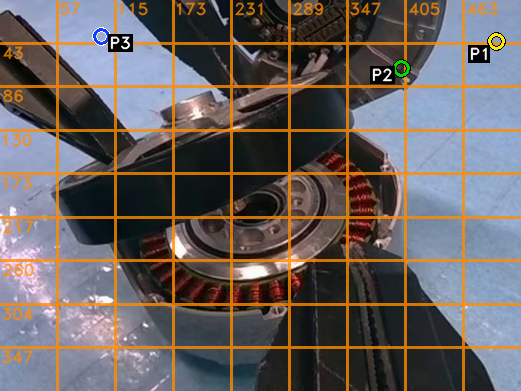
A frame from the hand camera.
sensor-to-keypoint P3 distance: 400 millimeters
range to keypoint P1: 309 millimeters
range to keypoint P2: 163 millimeters
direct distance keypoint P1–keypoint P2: 190 millimeters
